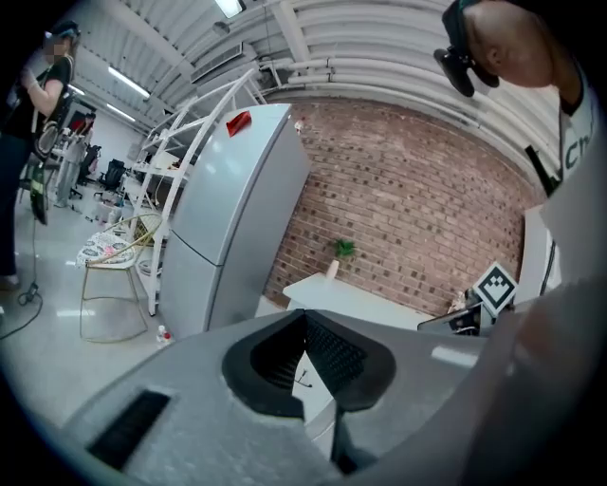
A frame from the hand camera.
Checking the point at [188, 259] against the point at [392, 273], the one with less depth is the point at [188, 259].
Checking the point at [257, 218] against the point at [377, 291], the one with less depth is the point at [257, 218].
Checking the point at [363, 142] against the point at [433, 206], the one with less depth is the point at [433, 206].
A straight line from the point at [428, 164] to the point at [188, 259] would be 1.762 meters long.
